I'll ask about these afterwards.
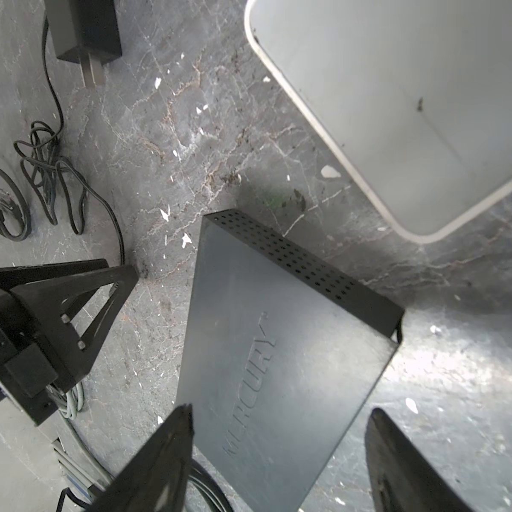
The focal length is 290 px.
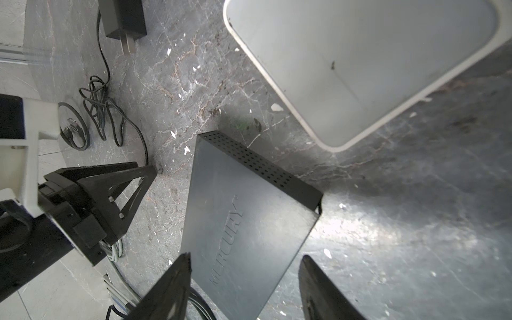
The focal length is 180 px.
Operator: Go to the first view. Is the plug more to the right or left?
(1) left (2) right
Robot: 1
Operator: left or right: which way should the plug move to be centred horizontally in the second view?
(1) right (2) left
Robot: 1
